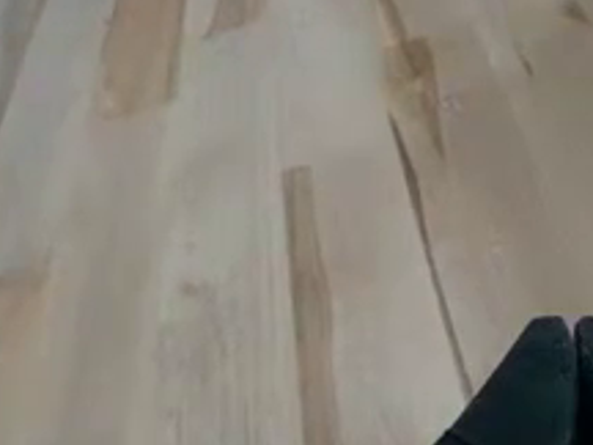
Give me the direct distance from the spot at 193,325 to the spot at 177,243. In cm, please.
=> About 4.5 centimeters, straight-line.
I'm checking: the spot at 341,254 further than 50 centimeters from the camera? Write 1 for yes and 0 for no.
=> 0
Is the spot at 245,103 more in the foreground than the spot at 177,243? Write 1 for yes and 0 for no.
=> 0
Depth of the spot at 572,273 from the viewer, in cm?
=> The camera is 24.9 centimeters from the spot at 572,273.
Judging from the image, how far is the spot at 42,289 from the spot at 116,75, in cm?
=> Straight line: 14.4 centimeters.
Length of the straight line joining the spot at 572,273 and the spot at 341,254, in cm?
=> The distance is about 7.8 centimeters.
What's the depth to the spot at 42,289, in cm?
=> Roughly 34.0 centimeters from the viewpoint.
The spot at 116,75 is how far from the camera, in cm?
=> 45.0 centimeters.
